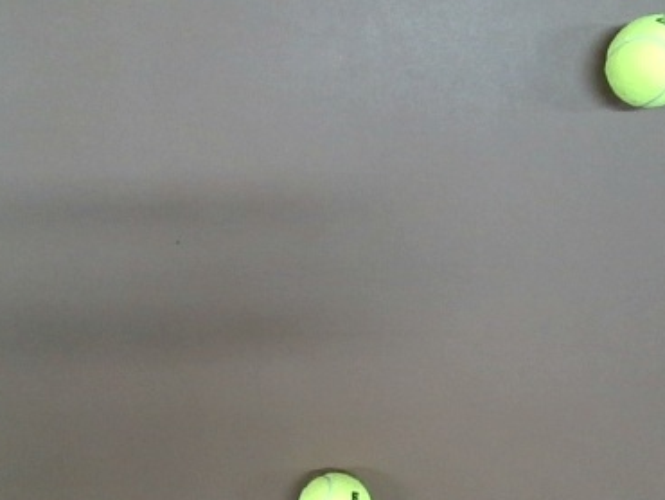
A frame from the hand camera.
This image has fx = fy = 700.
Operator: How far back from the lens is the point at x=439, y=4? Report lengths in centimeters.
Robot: 55.3 centimeters
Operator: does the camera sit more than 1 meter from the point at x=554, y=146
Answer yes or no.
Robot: no
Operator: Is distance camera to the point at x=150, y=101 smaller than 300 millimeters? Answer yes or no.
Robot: no
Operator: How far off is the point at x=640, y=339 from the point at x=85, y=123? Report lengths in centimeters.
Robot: 51.0 centimeters
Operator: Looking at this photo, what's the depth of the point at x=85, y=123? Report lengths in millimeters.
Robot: 574 millimeters
